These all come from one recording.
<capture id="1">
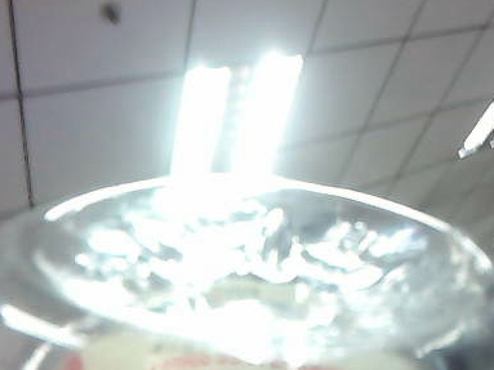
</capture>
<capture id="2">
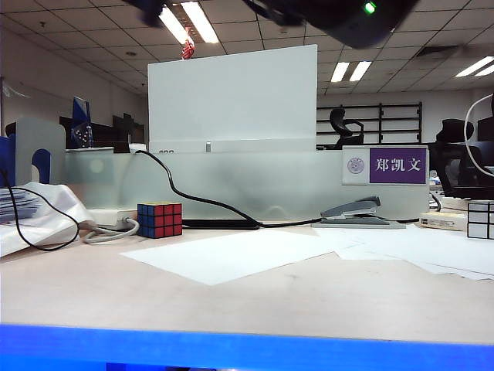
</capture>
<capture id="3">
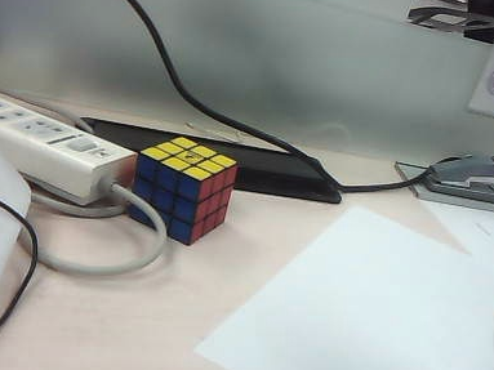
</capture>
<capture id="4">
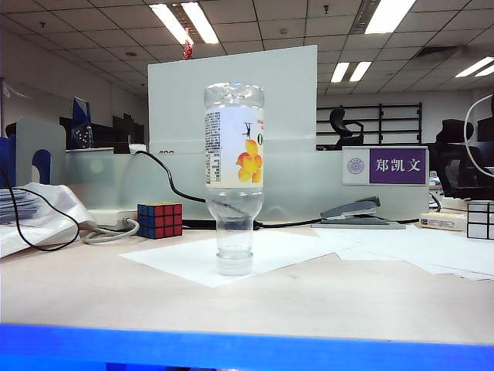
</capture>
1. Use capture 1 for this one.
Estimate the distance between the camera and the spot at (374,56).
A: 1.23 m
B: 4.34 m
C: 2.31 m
C
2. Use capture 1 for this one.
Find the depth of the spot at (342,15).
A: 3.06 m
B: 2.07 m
B
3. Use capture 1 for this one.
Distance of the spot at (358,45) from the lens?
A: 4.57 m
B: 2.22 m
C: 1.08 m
B
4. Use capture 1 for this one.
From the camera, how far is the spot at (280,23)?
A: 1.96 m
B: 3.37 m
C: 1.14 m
A
